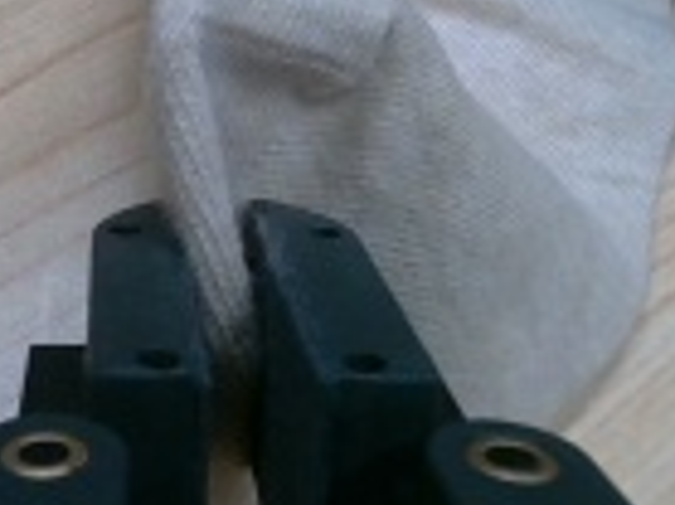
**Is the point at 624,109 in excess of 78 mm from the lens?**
yes

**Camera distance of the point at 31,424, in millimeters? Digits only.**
72

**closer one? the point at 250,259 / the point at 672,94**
point at 250,259

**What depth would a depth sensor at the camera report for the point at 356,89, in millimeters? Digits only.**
118

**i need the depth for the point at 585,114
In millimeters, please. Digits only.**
152

